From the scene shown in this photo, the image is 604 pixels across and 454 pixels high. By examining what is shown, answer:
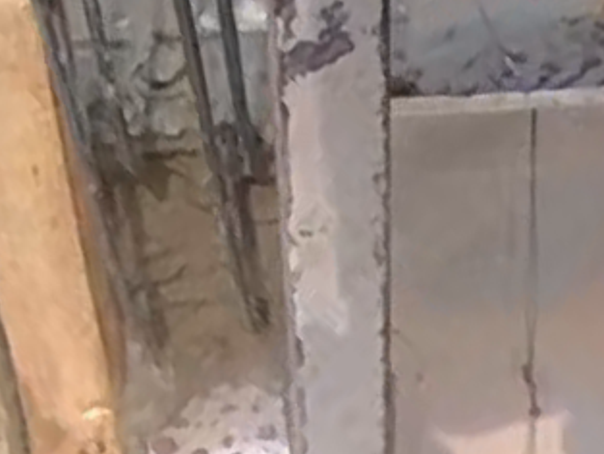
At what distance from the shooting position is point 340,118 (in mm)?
463

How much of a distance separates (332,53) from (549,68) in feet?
0.870

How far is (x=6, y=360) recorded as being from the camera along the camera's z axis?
2.434 ft

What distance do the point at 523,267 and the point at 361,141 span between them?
0.874 ft

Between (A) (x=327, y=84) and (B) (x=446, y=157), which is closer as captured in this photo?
(A) (x=327, y=84)

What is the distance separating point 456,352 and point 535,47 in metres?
0.181

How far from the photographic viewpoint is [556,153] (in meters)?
0.672

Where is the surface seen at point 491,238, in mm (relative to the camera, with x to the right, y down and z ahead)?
(100, 6, 705)

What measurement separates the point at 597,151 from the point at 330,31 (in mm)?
266

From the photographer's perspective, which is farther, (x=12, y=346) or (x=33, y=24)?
(x=12, y=346)

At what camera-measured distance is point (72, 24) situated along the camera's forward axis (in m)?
0.603

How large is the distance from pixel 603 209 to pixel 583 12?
118 millimetres

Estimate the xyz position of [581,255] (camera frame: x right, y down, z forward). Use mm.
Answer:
(148, 15, 699)

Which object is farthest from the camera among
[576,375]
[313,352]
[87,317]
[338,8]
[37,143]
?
[576,375]

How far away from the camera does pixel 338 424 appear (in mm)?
563

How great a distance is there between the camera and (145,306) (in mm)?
735

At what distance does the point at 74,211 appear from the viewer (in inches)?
25.56

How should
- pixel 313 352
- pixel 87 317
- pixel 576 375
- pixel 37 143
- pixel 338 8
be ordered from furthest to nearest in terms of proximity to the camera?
pixel 576 375
pixel 87 317
pixel 37 143
pixel 313 352
pixel 338 8

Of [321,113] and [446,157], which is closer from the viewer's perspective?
[321,113]

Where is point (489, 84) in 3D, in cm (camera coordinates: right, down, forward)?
(9.7, -7.4, 68.3)

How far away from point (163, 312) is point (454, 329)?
0.532ft

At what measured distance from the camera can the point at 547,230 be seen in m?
0.697

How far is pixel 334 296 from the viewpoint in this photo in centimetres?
51.7
